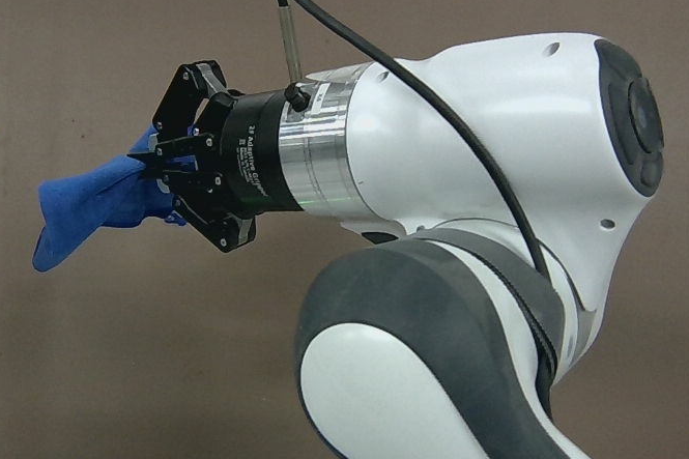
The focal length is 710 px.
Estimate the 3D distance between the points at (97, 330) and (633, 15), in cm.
76.1
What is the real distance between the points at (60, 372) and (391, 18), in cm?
58.8
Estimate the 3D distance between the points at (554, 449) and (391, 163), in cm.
15.2
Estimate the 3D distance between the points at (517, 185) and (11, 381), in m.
0.71
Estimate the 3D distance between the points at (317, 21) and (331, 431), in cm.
67.6
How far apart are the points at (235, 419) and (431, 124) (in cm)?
60.1
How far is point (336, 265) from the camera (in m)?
0.30
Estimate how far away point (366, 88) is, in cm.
35.6
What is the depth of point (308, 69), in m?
0.87
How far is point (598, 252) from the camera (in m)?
0.32
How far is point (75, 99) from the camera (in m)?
0.87
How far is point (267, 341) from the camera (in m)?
0.84
